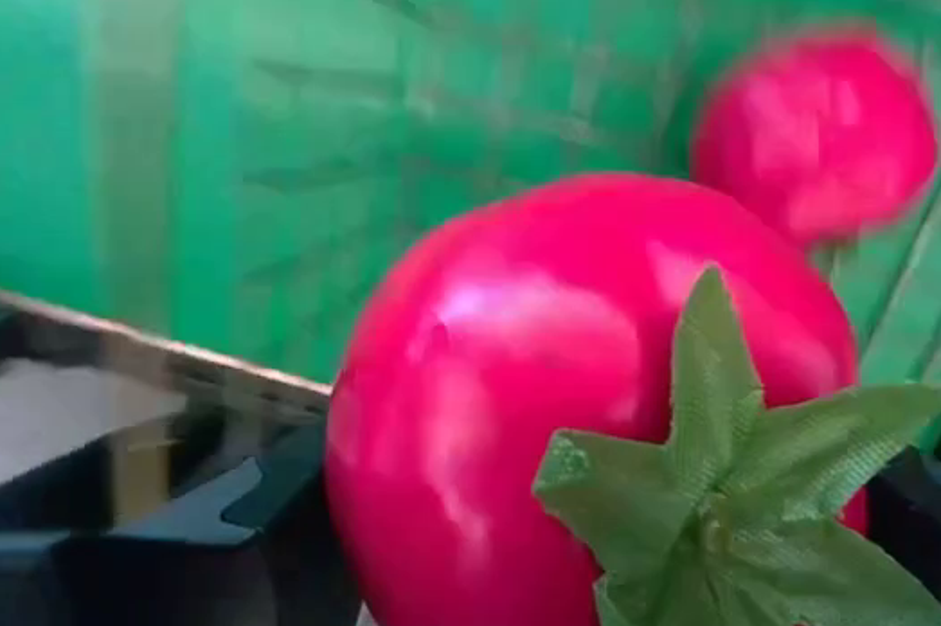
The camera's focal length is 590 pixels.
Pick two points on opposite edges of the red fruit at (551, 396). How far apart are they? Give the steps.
True span ≈ 7.3 cm
Edges: (361, 587), (740, 208)
Apparent span = √((740 - 361)² + (587 - 208)²) = 536 px
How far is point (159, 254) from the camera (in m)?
0.257
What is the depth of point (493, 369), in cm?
7.0
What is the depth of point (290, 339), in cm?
27.3
